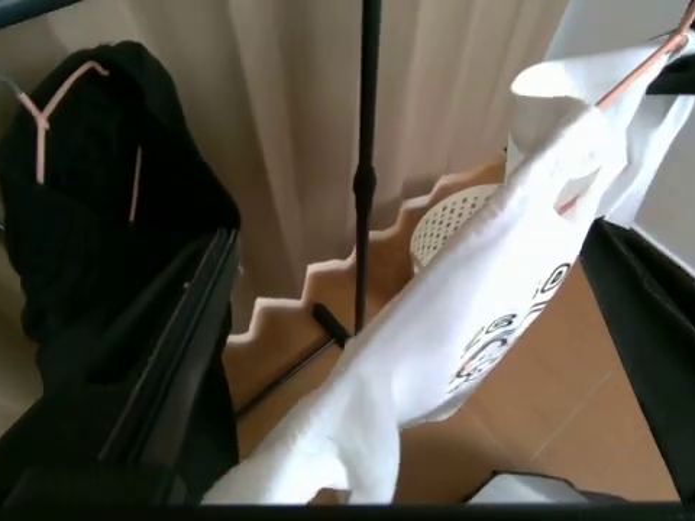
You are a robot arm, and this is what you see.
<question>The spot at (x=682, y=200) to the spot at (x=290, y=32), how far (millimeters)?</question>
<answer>~1209 millimeters</answer>
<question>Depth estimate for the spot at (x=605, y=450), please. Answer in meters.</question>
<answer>~1.244 meters</answer>
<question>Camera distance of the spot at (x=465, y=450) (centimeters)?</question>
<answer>~126.2 centimeters</answer>
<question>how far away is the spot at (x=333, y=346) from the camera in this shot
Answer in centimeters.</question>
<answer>~137.9 centimeters</answer>
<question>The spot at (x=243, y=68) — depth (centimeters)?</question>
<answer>~77.5 centimeters</answer>
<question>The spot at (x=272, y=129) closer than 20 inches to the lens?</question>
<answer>no</answer>
